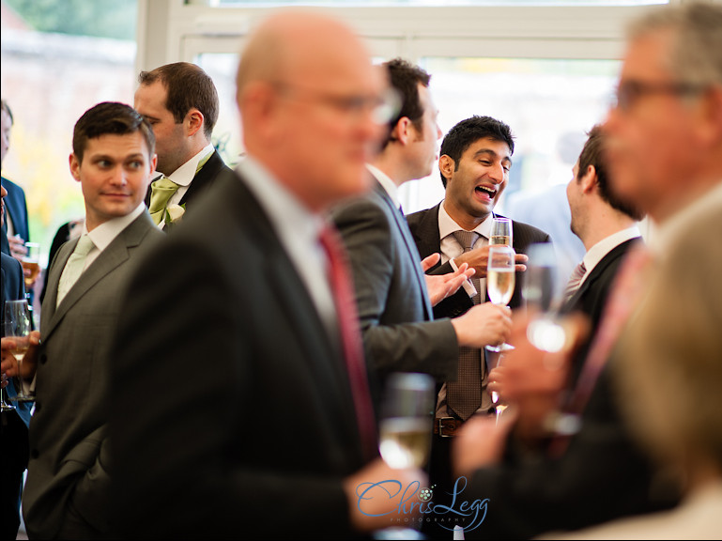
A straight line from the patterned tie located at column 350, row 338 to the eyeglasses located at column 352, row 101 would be 26 centimetres long.
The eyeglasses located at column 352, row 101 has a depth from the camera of 140 centimetres.
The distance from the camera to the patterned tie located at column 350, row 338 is 146 centimetres.
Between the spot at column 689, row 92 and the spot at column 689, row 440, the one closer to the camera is the spot at column 689, row 440.
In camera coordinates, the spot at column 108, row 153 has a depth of 211 centimetres.
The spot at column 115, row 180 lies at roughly 207 centimetres from the camera.
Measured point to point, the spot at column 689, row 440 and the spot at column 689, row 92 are 47 centimetres apart.
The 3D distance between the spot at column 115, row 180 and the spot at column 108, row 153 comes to 7 centimetres.
